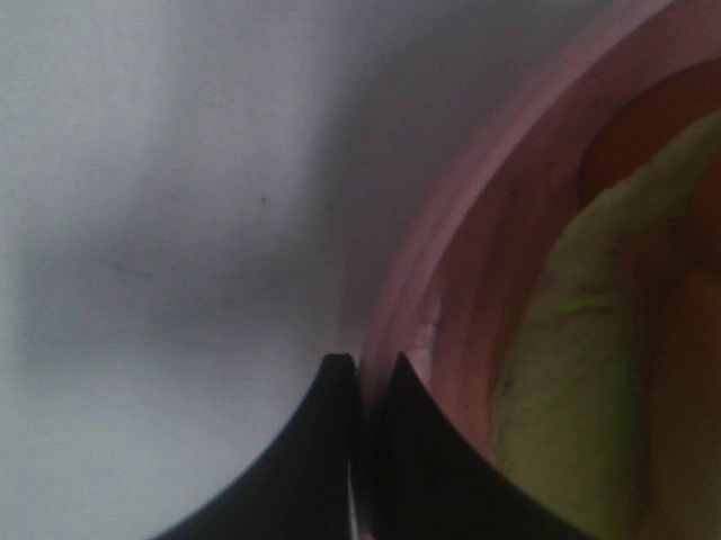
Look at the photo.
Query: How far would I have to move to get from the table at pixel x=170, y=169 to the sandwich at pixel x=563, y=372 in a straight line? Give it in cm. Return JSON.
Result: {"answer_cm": 9.7}
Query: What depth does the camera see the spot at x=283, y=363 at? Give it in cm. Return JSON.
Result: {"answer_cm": 14.5}
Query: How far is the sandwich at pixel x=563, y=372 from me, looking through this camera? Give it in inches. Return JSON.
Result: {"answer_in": 5.0}
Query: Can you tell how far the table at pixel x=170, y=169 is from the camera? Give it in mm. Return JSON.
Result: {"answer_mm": 122}
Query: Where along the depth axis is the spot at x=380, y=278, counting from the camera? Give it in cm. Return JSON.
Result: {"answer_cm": 14.4}
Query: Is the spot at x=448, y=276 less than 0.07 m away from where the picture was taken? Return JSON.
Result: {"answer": false}
